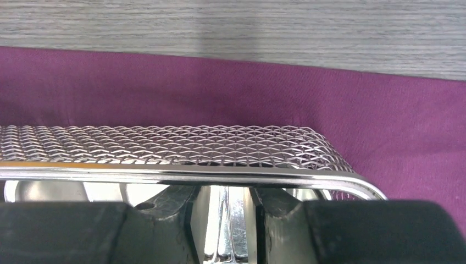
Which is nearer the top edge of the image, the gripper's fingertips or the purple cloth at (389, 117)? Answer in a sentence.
The purple cloth at (389, 117) is nearer the top of the image than the gripper's fingertips.
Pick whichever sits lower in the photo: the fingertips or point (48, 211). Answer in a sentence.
Point (48, 211) is lower in the photo.
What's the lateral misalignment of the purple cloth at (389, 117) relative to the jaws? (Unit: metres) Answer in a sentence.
The left/right displacement of the purple cloth at (389, 117) relative to the tool tip is 0.099 m to the right.
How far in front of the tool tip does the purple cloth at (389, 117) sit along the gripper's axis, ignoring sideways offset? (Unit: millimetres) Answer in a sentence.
The axial distance from the jaws to the purple cloth at (389, 117) is 17 mm.
